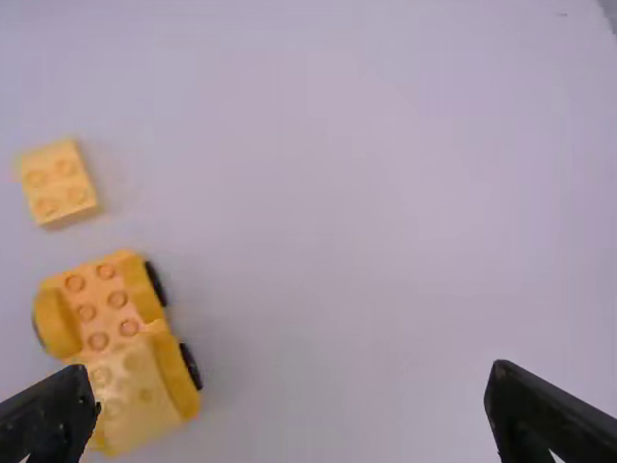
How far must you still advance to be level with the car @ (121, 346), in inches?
Roughly 3.2in
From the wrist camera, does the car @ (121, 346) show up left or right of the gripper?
Left
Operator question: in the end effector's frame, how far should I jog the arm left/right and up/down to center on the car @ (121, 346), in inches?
Left by 3.2in, then down by 2.3in
